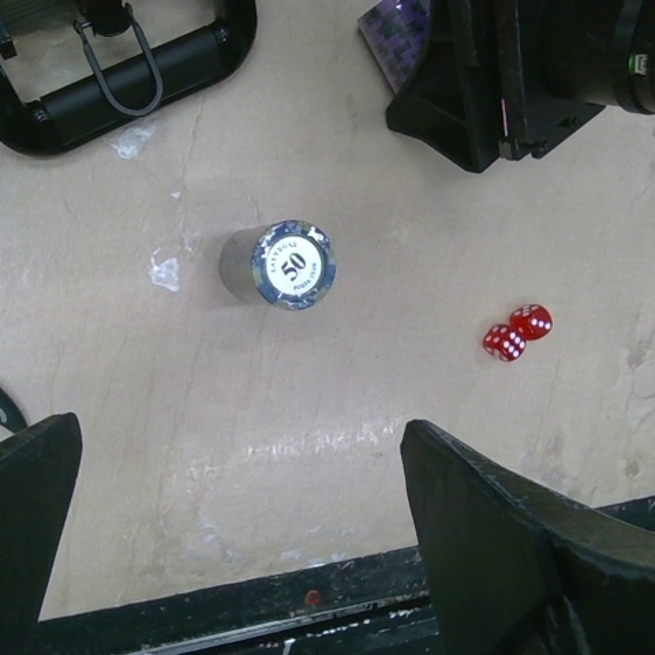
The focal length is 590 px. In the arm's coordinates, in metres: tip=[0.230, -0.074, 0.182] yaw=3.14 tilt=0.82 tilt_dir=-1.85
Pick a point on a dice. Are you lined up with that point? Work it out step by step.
Dice: at (505, 344)
Spot straight below the gripper: (164, 356)
Offset right in the picture: about 0.203 m
Offset up in the picture: about 0.003 m
Picture right, in the arm's axes = (cos(yaw), sin(yaw)) = (cos(3.14), sin(3.14)) = (-1.000, 0.002)
Picture up, in the arm's axes = (-sin(yaw), cos(yaw)) = (-0.002, -1.000)
Move = offset right * picture right + offset up * picture up = 0.203 * (-1.000, 0.002) + 0.003 * (-0.002, -1.000) = (-0.203, -0.003) m
Target = tip + move = (0.230, -0.074) + (-0.203, -0.003) = (0.027, -0.077) m
Length of the move = sqrt((-0.203)^2 + (-0.003)^2) = 0.203 m
Lined up (within 0.02 m)? 0.203 >= 0.02, so no
